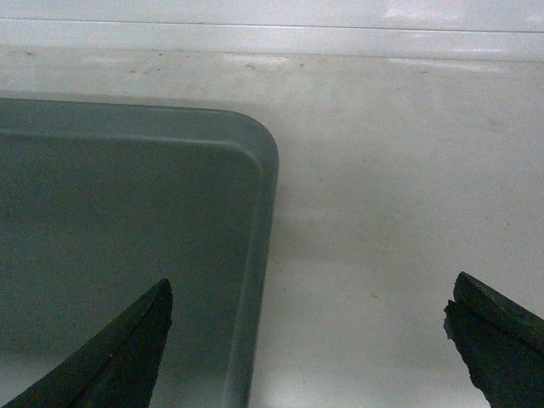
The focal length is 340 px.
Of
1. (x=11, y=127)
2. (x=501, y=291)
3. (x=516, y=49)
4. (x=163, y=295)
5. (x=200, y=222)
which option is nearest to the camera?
(x=163, y=295)

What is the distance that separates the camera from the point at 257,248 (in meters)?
0.159

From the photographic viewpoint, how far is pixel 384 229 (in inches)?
6.01

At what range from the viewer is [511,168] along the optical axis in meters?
0.174

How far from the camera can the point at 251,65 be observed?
0.231 metres

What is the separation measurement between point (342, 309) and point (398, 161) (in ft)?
0.270

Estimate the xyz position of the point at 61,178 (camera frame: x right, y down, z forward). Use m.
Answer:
(-0.112, -0.016, 0.174)

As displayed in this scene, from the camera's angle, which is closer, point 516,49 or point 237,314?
point 237,314

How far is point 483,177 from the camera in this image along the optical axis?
17.1 cm

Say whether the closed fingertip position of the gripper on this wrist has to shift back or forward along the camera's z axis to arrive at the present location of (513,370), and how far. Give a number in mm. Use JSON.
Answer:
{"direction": "back", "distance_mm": 25}

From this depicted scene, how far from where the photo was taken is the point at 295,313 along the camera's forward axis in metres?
0.149

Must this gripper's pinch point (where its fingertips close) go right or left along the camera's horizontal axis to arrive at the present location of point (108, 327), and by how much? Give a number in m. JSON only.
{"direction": "left", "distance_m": 0.048}

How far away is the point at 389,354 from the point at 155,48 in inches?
9.62

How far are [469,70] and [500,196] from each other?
106 mm

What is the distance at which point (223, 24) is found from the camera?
0.760 feet

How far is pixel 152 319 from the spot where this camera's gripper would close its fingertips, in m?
0.044

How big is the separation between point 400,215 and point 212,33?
17.9 cm

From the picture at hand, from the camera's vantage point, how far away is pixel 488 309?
0.274 feet

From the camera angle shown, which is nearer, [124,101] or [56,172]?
[56,172]

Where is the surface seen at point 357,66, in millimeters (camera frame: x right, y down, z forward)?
(54, -97, 229)

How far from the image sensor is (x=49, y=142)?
0.189 metres

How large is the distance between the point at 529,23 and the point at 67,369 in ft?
0.972

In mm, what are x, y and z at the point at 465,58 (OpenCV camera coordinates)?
(129, -104, 231)

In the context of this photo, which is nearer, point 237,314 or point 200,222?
point 237,314

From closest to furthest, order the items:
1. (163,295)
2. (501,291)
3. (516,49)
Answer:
(163,295) → (501,291) → (516,49)

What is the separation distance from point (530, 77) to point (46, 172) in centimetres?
29.4

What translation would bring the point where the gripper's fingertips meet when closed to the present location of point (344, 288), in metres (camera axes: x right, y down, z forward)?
(0.022, 0.014, 0.057)
